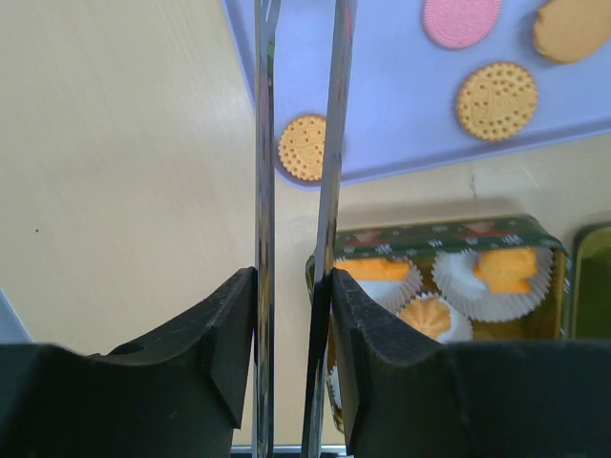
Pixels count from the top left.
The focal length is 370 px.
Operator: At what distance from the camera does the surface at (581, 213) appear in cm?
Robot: 27.1 cm
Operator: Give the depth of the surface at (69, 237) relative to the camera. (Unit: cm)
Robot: 37.6 cm
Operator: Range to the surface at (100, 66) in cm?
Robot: 30.4 cm
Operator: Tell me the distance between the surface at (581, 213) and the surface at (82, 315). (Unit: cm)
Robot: 48.7 cm
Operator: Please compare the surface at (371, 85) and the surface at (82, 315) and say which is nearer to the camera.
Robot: the surface at (371, 85)
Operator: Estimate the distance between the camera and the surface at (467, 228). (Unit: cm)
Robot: 27.3 cm
